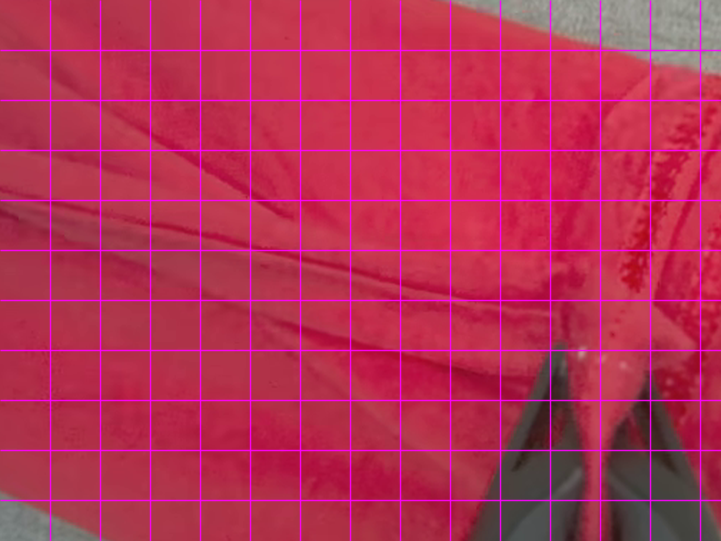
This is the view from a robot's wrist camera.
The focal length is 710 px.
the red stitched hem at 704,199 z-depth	100 millimetres.
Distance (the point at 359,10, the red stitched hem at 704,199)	81 millimetres.
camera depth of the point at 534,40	132 millimetres.
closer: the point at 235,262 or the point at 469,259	The point at 469,259.
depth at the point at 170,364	156 millimetres.
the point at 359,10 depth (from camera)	147 millimetres.
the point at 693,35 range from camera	125 millimetres.
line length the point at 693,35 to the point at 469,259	61 millimetres.
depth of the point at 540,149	127 millimetres.
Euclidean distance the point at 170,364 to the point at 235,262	26 millimetres.
